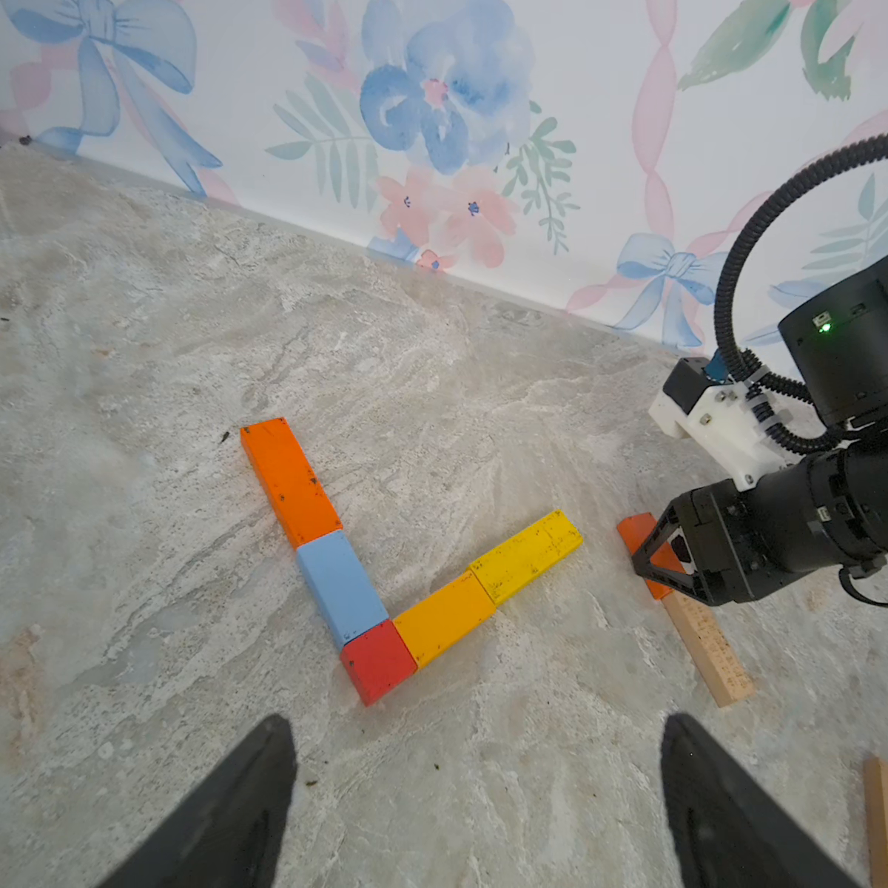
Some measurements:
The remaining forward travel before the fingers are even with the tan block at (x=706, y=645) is 189mm.
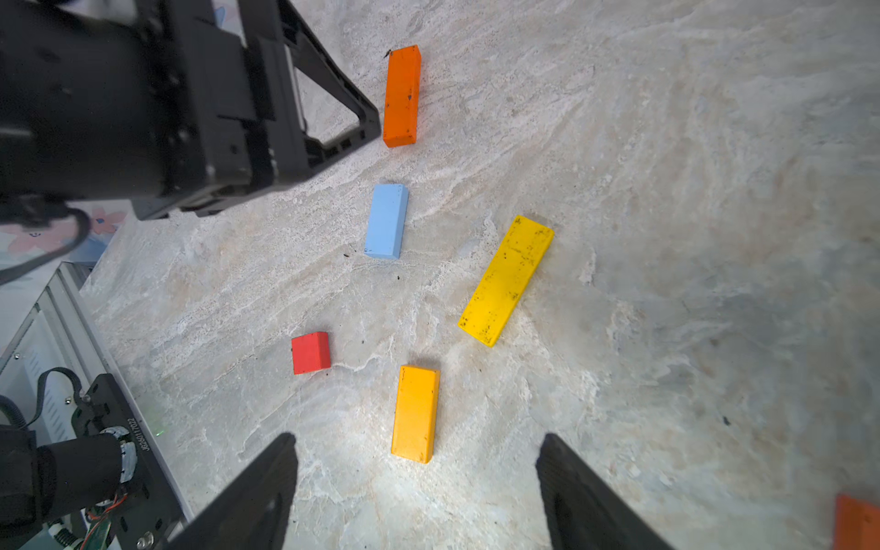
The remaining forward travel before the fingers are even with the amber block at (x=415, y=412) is 98mm.
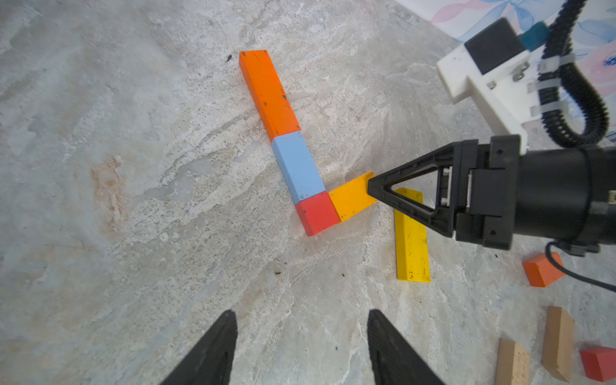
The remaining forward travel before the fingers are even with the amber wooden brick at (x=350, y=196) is 123mm.
